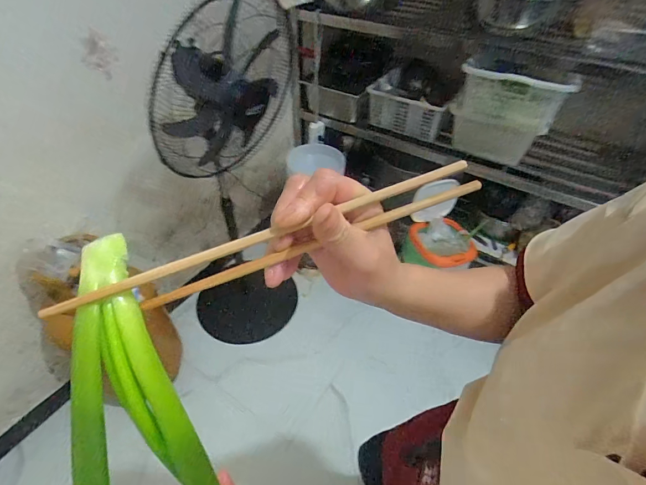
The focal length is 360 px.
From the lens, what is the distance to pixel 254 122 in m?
1.161

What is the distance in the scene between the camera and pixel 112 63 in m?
1.061

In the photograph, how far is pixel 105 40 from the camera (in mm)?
1016

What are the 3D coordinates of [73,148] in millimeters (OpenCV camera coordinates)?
(-804, -303, 1154)

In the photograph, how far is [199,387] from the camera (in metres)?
1.376

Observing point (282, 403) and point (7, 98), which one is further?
point (282, 403)

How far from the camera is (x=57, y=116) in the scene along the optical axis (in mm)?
1093

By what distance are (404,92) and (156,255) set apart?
1280 mm

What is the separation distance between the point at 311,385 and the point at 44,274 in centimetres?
99.7

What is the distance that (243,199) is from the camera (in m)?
1.511

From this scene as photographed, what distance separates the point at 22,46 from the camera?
981 mm

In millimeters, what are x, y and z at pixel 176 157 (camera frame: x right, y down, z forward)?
(-366, -212, 902)

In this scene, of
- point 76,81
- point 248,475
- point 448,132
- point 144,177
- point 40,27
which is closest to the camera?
point 40,27

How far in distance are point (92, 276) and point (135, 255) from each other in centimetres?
130.7

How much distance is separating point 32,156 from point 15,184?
0.096 m

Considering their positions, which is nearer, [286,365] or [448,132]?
[286,365]

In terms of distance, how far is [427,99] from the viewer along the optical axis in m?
1.618

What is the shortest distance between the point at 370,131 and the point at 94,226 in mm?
1234

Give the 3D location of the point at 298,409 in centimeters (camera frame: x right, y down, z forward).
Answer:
(-9.8, 66.9, 145.4)

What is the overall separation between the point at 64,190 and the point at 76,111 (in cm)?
25.6

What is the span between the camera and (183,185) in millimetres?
1455

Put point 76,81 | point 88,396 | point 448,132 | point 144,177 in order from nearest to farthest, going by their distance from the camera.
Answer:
point 88,396 → point 76,81 → point 144,177 → point 448,132

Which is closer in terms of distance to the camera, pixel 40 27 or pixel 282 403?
pixel 40 27
